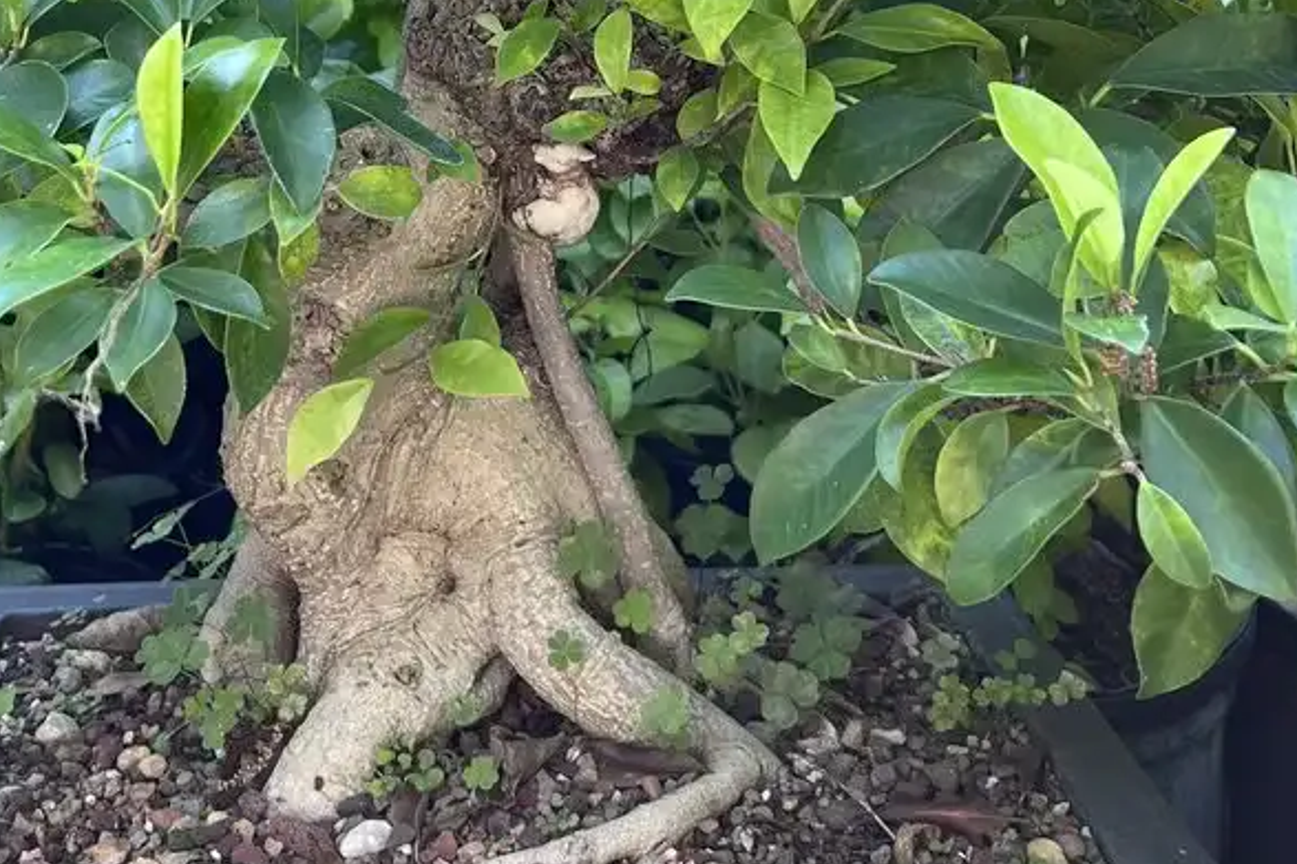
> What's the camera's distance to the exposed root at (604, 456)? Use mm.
1010
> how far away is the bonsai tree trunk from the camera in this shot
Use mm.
1001
